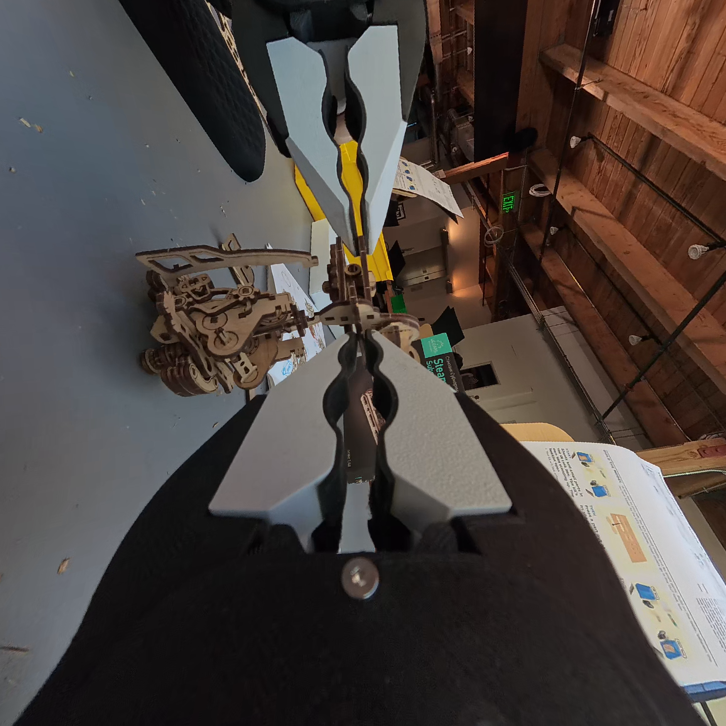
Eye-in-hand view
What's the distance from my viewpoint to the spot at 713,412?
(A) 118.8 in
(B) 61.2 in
A
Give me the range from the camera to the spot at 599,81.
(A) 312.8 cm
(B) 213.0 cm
A
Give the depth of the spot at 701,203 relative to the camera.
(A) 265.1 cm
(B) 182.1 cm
A
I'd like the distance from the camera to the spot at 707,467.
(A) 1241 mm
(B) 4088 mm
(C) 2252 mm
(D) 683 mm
C
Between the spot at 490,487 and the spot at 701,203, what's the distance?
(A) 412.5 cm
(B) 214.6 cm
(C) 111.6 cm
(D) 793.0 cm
A
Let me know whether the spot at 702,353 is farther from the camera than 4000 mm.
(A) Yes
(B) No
B
